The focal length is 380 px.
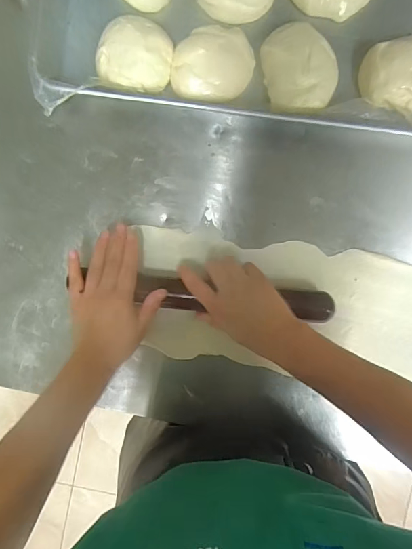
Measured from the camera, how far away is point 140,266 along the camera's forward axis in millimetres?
485

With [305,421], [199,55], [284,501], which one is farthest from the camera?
[305,421]

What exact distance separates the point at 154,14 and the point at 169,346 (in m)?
0.42

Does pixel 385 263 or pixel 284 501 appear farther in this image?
pixel 385 263

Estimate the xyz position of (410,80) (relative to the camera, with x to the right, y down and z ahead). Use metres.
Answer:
(0.239, -0.226, 0.441)

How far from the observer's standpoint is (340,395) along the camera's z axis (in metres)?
0.36

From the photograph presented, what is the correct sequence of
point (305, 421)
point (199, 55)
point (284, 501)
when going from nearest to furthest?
point (284, 501)
point (199, 55)
point (305, 421)

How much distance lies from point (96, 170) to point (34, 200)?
0.09 meters

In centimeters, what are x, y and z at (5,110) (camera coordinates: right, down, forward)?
(-25.6, -20.8, 48.3)

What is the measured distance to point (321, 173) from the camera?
483 millimetres

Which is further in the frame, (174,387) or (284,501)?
(174,387)

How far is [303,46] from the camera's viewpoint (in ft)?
1.45

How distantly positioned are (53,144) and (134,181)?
0.376 ft

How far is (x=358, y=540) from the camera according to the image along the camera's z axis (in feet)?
0.65

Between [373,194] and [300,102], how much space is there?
14.5cm

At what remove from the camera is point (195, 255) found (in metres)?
0.49

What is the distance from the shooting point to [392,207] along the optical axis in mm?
483

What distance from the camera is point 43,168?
491 mm

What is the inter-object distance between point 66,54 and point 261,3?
0.795 feet

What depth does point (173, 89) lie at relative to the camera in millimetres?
466

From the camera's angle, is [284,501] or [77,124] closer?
[284,501]

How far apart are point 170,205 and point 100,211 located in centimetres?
9.0

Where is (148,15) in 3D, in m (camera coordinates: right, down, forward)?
(-0.072, -0.324, 0.473)
